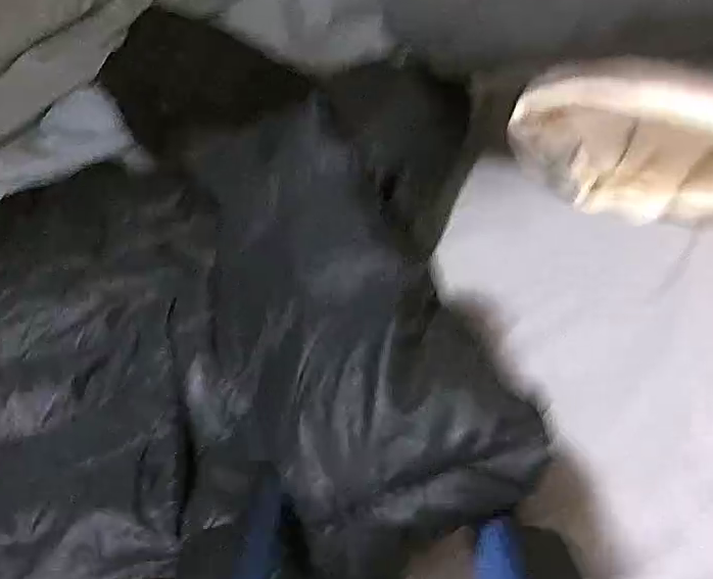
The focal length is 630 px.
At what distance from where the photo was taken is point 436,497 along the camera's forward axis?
5.19 inches

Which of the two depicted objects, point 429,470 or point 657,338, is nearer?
point 429,470

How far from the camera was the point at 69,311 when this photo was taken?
1.009 feet

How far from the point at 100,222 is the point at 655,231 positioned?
1.060 feet

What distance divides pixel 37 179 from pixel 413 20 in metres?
0.488

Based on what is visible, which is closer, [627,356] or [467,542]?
[467,542]

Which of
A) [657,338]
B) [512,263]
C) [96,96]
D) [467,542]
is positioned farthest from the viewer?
[96,96]

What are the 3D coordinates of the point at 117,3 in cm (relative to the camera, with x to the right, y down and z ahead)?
(-29.4, -35.3, 68.2)

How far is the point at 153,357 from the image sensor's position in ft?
0.859

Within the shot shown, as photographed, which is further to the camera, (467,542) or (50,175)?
(50,175)

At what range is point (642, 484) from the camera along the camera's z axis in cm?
17.1

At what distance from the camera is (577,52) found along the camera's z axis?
25.0cm

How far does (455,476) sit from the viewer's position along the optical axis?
13.3 cm

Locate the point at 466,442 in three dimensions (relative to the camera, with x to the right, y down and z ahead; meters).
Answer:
(0.024, 0.033, 0.133)

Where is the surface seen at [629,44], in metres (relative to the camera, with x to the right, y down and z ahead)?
(0.113, -0.104, 0.232)

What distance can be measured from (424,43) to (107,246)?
0.698ft

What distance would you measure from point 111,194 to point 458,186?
0.241 meters

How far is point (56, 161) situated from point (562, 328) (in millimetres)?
555

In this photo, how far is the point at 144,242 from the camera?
34.3 cm

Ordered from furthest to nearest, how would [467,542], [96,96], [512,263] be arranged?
[96,96]
[512,263]
[467,542]

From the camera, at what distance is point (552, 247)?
263 millimetres

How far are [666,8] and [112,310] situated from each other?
28.3cm

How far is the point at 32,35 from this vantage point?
655mm
